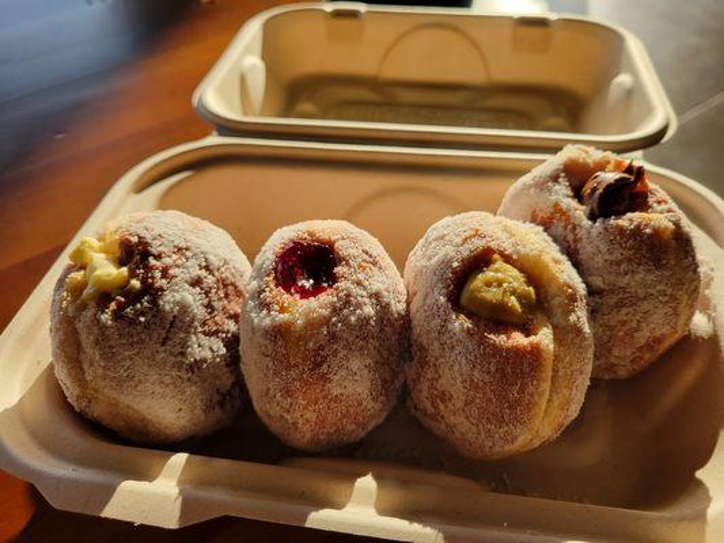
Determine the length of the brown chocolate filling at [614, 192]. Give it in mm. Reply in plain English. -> Maybe 25 mm.
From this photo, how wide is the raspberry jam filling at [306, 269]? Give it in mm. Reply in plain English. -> Best guess: 23 mm.
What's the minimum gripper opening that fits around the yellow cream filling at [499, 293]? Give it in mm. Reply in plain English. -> Roughly 25 mm.
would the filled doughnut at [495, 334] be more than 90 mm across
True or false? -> false
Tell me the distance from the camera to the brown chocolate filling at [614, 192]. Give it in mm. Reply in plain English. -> 330 mm from the camera.
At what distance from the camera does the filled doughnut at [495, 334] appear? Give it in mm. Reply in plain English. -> The depth is 301 mm.
